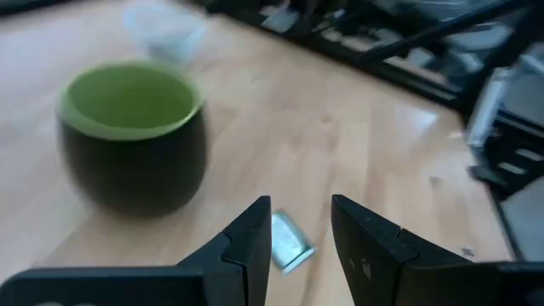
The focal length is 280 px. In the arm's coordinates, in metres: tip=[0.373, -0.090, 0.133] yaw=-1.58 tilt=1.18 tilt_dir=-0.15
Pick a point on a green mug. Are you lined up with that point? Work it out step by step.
Green mug: pixel (137, 158)
Going straight down, the gripper lands: below the picture
Gap right in the picture ≈ -0.081 m
Gap up in the picture ≈ 0.054 m
Picture right, in the arm's axes = (cos(yaw), sin(yaw)) = (cos(-1.58), sin(-1.58)) = (-0.009, -1.000)
Picture up, in the arm's axes = (-sin(yaw), cos(yaw)) = (1.000, -0.009)
Move = gap right × picture right + gap up × picture up = -0.081 × (-0.009, -1.000) + 0.054 × (1.000, -0.009) = (0.055, 0.081) m
New position = tip + move = (0.373, -0.090) + (0.055, 0.081) = (0.428, -0.009) m
Distance to move = √(0.055² + 0.081²) = 0.098 m
Lined up (within 0.02 m)? 0.098 ≥ 0.02, so no
